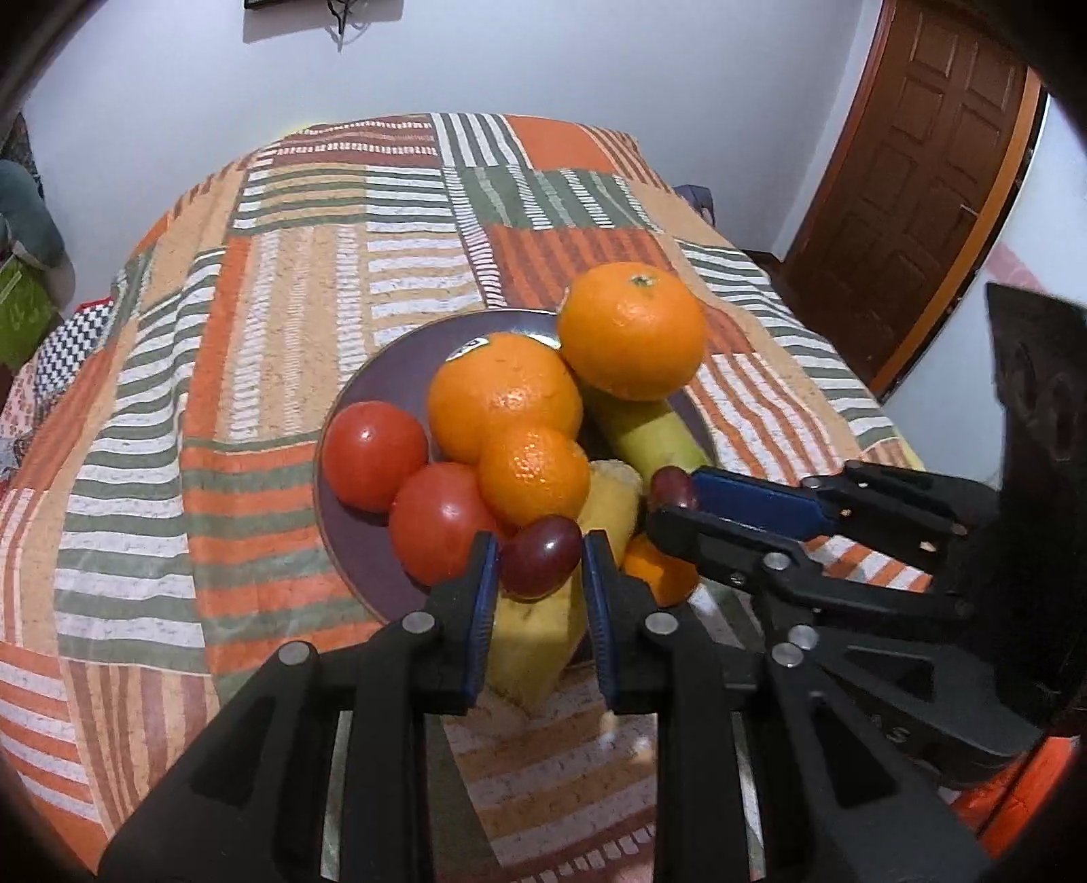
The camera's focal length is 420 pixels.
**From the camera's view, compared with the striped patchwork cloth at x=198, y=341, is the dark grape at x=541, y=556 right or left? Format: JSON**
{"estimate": "right"}

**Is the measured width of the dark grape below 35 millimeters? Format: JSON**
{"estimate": true}

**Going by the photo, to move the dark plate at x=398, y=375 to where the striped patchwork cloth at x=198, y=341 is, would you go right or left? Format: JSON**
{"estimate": "left"}

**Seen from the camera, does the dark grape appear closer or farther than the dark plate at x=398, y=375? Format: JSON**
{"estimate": "closer"}

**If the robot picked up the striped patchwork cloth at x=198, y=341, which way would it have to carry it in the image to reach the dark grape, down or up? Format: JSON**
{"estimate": "down"}

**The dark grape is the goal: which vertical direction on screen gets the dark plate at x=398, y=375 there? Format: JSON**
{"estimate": "down"}

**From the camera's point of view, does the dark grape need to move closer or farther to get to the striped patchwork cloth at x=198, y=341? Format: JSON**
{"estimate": "farther"}

